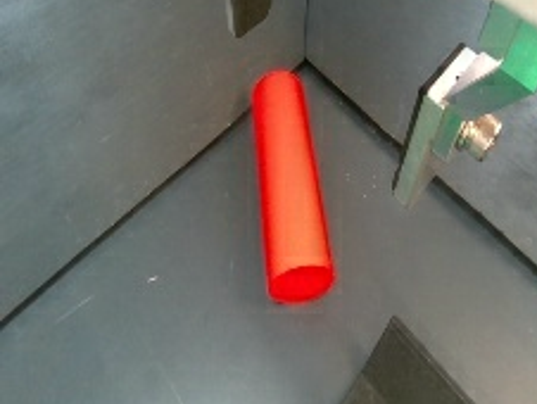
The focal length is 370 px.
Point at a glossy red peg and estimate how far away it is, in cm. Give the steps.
Position in the image: (293, 193)
Edges: (259, 190), (318, 183)
Size in the image = sqrt((318 - 259)**2 + (190 - 183)**2) = 59 px
Physical size ~ 4.7 cm
Distance from the camera = focal length * physical size / size in the image = 370 * 4.7 / 59 = 29.5 cm
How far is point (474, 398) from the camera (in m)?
0.263
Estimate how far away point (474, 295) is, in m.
0.298
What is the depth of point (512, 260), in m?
0.312
